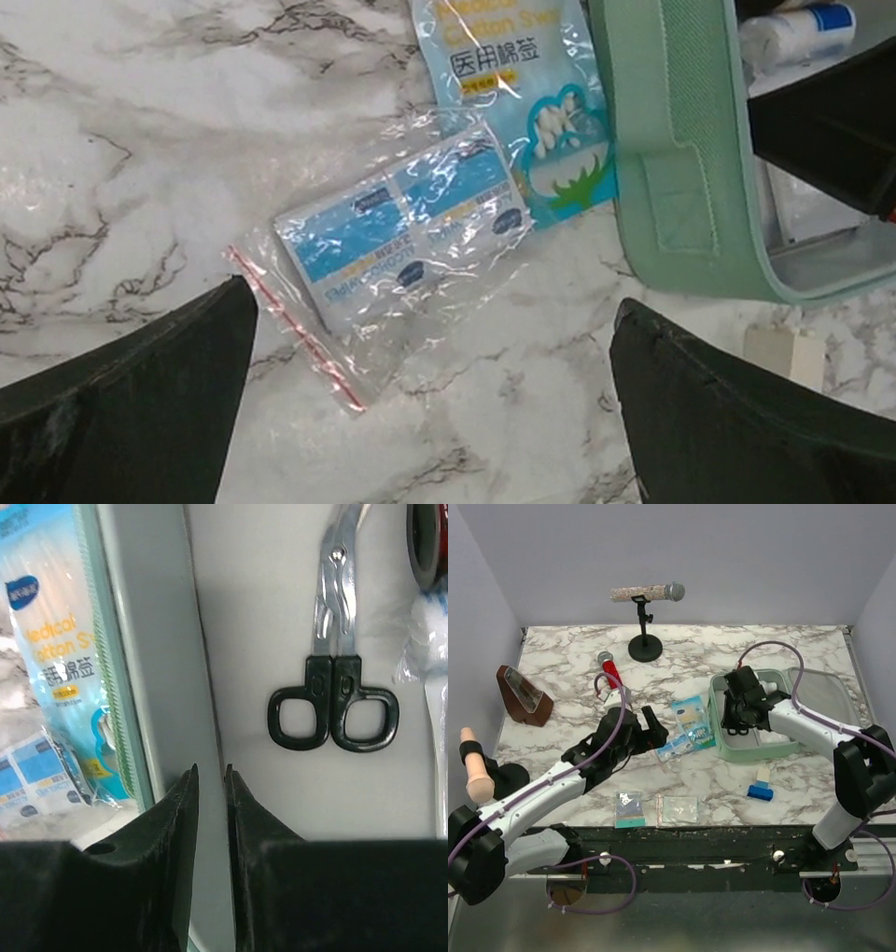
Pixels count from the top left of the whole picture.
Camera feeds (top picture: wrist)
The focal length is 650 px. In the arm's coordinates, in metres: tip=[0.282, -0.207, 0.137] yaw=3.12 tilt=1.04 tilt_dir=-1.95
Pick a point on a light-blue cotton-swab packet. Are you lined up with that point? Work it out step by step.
Light-blue cotton-swab packet: pixel (496, 9)
Spot straight below the gripper: (275, 297)
Offset right in the picture ≈ 0.101 m
Offset up in the picture ≈ 0.134 m
Picture right, in the arm's axes = (cos(yaw), sin(yaw)) = (cos(3.12), sin(3.12)) = (-1.000, 0.022)
Picture up, in the arm's axes = (-sin(yaw), cos(yaw)) = (-0.022, -1.000)
Move = offset right × picture right + offset up × picture up = 0.101 × (-1.000, 0.022) + 0.134 × (-0.022, -1.000) = (-0.104, -0.132) m
Goal = tip + move = (0.282, -0.207) + (-0.104, -0.132) = (0.178, -0.339) m
Length of the move = √((-0.104)² + (-0.132)²) = 0.168 m
Lined up (within 0.02 m)? 0.168 ≥ 0.02, so no
